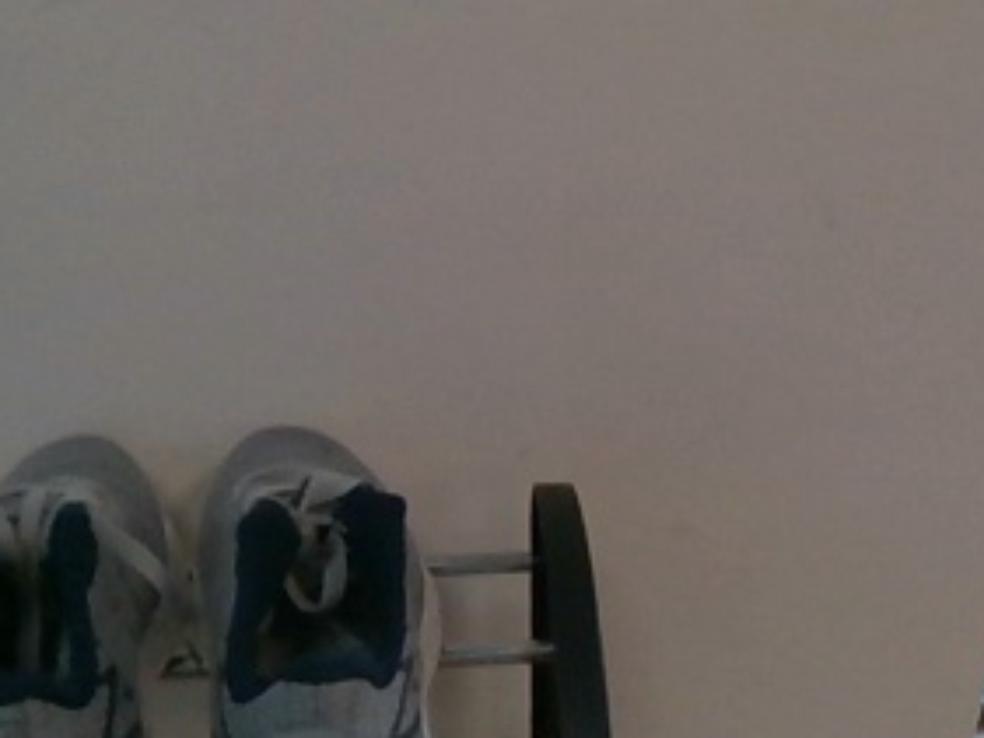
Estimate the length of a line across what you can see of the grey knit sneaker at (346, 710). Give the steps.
Physical size ≈ 6.8 cm
Edges: (214, 713), (424, 709)
Apparent size = sqrt((424 - 214)^2 + (713 - 709)^2) = 210 px
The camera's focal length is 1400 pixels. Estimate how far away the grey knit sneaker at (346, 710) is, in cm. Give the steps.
Distance = focal length * physical size / apparent size = 1400 * 6.8 / 210 = 45.3 cm
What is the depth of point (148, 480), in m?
0.562
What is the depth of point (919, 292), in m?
0.612
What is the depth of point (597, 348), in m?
0.610
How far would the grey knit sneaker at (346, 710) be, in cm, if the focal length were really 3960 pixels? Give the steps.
Distance = focal length * physical size / apparent size = 3960 * 6.8 / 210 = 128.2 cm
